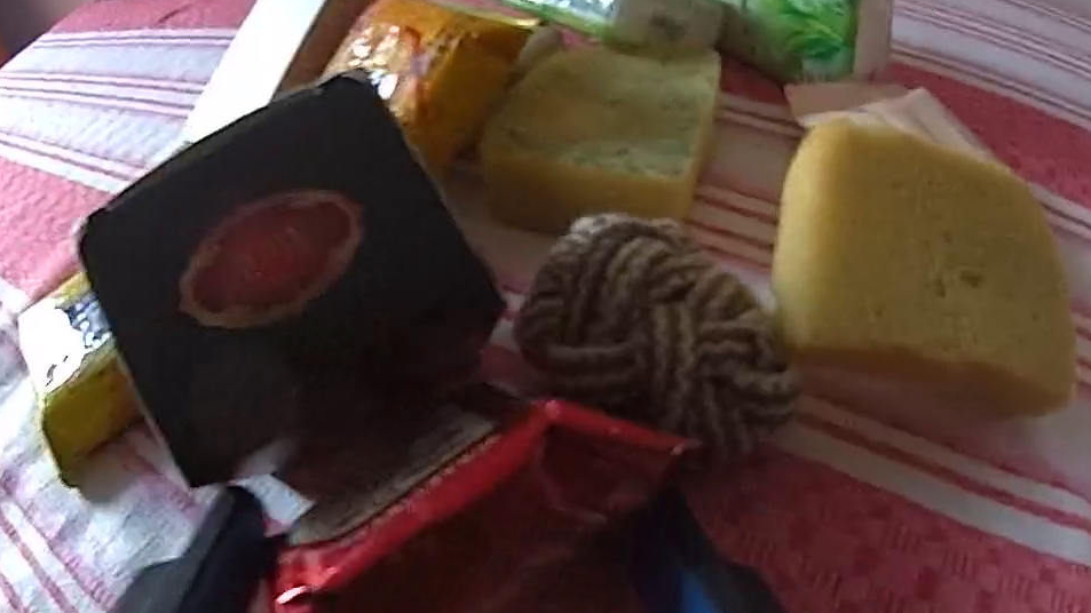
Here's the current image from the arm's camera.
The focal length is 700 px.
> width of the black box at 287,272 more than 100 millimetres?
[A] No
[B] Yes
A
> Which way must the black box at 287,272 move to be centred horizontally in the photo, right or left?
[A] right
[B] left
A
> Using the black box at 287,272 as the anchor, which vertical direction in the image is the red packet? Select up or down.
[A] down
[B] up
A
